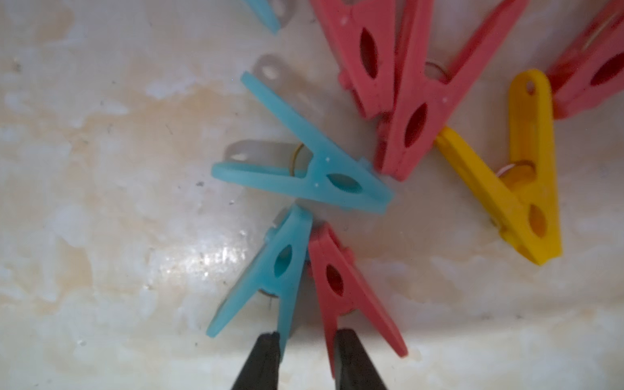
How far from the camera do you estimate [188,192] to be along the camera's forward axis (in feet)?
0.309

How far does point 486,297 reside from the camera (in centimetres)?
10.7

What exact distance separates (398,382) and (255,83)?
12.3 centimetres

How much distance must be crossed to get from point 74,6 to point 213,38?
0.140ft

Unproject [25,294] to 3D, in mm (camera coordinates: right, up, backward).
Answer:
(-113, -37, -102)

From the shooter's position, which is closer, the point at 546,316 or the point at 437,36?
the point at 437,36

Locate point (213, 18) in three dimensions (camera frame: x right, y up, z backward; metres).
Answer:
(-0.030, 0.050, -0.082)

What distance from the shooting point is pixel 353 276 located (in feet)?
0.292

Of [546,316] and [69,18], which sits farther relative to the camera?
[546,316]

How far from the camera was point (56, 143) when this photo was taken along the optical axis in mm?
89

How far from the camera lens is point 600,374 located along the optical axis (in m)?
0.117

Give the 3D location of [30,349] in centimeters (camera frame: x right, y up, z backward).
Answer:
(-11.8, -6.0, -10.8)

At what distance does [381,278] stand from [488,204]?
0.043 m

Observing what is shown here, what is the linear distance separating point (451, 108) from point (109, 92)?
0.106m

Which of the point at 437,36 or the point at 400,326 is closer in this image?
the point at 437,36

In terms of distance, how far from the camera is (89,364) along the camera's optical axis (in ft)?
0.362

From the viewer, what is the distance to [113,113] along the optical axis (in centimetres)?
8.7

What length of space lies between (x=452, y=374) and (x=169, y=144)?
0.458ft

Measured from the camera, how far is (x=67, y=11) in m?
0.080

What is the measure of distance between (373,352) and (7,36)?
0.534ft

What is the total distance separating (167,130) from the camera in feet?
0.292
